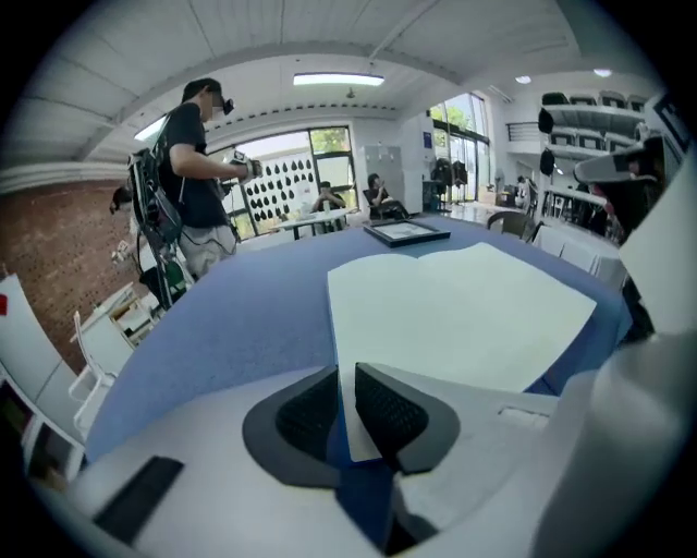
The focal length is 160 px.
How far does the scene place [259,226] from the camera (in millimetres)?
3630

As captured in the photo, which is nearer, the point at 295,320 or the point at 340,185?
the point at 295,320

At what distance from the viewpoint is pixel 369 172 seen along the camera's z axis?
311.7 cm

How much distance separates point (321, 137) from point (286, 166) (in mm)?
1057

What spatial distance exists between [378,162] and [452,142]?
130.76 inches

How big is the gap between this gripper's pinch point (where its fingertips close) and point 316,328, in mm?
70

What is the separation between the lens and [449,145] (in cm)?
380.7

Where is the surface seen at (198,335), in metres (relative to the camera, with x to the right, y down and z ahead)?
(-0.202, 0.075, 0.174)

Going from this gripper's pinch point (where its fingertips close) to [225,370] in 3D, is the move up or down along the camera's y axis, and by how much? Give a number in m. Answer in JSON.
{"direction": "down", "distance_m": 0.034}

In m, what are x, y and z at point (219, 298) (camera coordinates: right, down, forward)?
(-0.229, 0.032, 0.252)

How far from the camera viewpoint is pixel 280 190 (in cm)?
340.9

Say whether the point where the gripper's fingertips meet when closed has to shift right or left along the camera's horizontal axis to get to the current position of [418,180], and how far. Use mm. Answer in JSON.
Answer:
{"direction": "right", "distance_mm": 1761}

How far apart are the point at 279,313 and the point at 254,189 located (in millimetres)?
4225

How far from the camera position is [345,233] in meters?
0.480

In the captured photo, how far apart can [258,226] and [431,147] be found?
5148 mm

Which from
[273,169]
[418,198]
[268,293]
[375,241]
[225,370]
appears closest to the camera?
[225,370]

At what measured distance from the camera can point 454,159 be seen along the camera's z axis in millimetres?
4036

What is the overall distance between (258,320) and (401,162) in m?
4.306

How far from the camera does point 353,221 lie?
3765 mm

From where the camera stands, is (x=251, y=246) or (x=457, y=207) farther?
(x=457, y=207)

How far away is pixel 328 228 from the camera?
2.698 m

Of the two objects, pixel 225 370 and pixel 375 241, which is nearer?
pixel 225 370

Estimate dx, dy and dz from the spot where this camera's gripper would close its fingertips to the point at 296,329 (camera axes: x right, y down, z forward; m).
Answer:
(-0.062, 0.000, 0.059)

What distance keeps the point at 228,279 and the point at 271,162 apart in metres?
4.081

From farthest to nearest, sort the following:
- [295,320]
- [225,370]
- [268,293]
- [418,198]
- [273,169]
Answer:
[418,198] → [273,169] → [268,293] → [295,320] → [225,370]

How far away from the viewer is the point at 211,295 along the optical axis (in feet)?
0.868

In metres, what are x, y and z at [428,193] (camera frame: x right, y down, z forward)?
(2.266, -2.423, 4.038)
